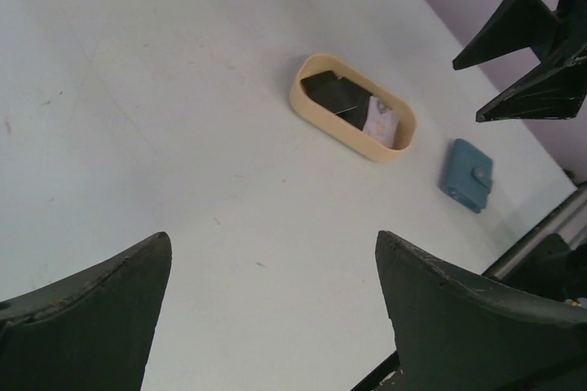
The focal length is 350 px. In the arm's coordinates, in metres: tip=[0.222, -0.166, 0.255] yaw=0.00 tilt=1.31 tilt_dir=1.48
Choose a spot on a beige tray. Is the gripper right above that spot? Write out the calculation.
Beige tray: pixel (321, 63)
Spot straight below the gripper: (205, 306)
Gap right in the picture ≈ 0.141 m
Gap up in the picture ≈ 0.347 m
Picture right, in the arm's axes = (cos(yaw), sin(yaw)) = (cos(0.00), sin(0.00)) = (1.000, 0.000)
Picture up, in the arm's axes = (-sin(yaw), cos(yaw)) = (0.000, 1.000)
Move = gap right × picture right + gap up × picture up = 0.141 × (1.000, 0.000) + 0.347 × (0.000, 1.000) = (0.141, 0.347) m
Goal = tip + move = (0.222, -0.166) + (0.141, 0.347) = (0.363, 0.181) m
Distance to move = √(0.141² + 0.347²) = 0.375 m
Lined up (within 0.02 m)? 0.375 ≥ 0.02, so no
